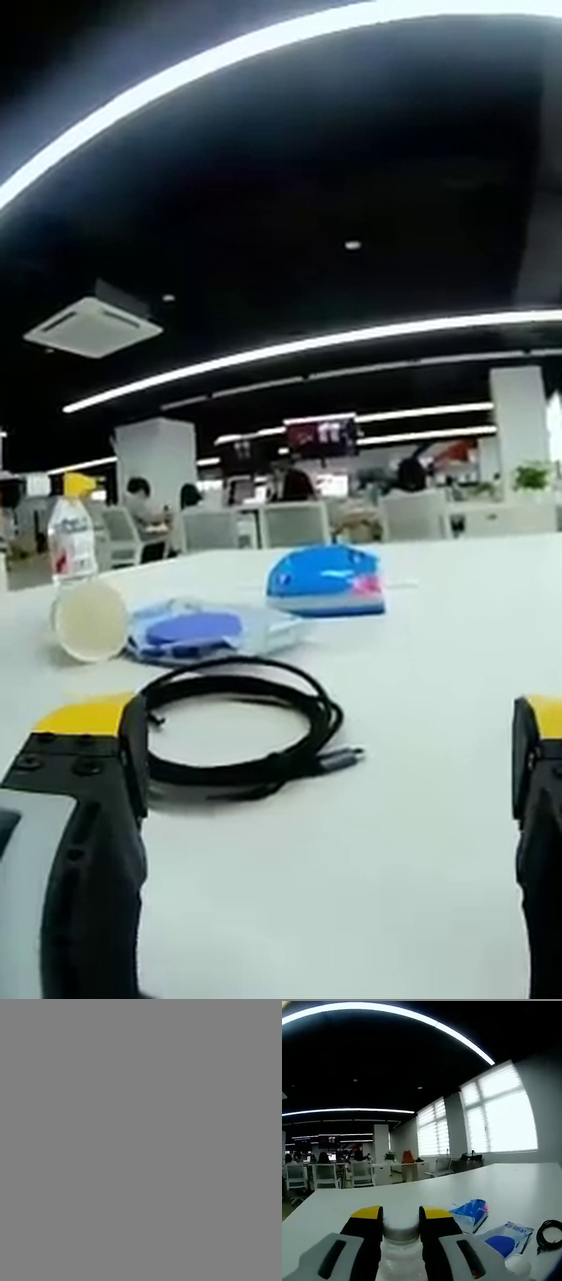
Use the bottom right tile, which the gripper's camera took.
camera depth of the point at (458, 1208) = 0.3 m
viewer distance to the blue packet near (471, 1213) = 0.3 m
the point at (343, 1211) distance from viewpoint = 0.4 m
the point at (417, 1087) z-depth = 3.2 m
